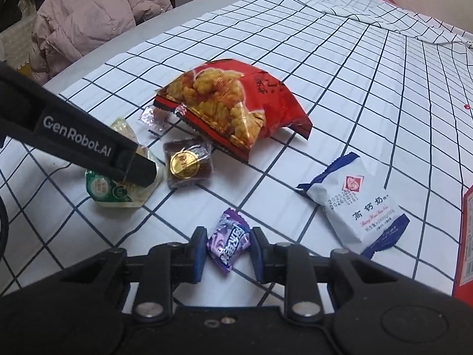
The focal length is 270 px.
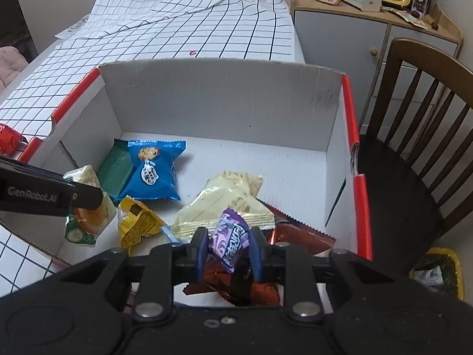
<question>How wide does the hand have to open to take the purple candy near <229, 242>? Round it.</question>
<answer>about 2 cm</answer>
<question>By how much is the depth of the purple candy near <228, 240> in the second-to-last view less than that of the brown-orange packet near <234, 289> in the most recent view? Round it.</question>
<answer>2 cm</answer>
